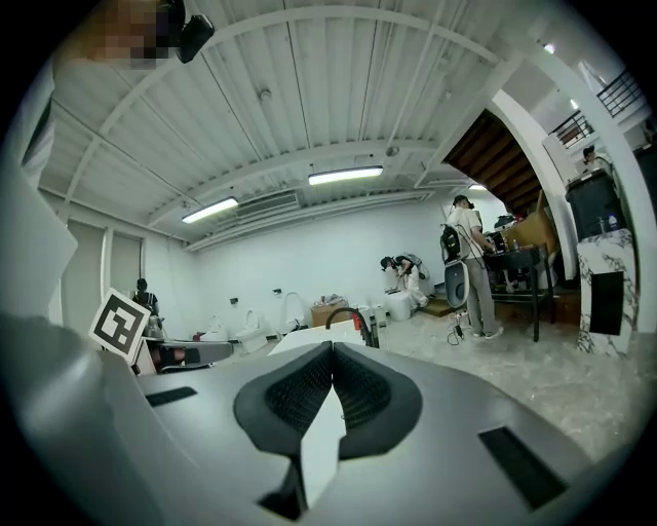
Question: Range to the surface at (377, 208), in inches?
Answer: 189.1 in

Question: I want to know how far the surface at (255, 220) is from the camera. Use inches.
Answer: 160.0 in

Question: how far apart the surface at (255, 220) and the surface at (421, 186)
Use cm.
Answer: 498.9 cm

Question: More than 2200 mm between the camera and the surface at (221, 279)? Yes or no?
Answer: Yes

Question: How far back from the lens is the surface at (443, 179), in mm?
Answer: 4016 mm

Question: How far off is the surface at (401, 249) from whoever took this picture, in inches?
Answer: 181.9 in

